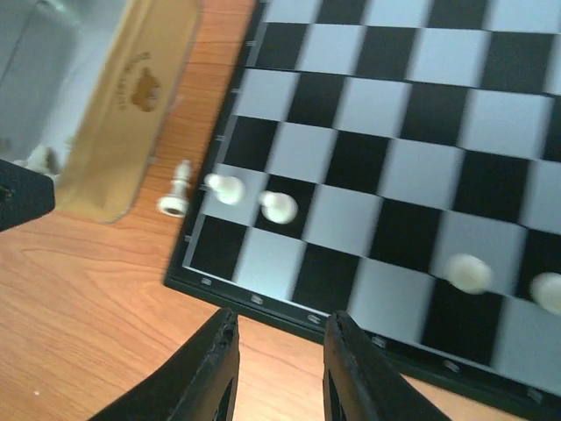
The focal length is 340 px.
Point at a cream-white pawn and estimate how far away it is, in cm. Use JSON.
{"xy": [546, 284], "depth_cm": 14.1}
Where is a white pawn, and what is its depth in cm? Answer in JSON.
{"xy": [279, 208], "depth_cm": 18.0}
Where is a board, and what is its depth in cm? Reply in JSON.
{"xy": [404, 117], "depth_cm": 17.8}
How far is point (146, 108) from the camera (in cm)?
23.3
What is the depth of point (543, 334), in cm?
14.1
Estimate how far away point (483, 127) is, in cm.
16.5
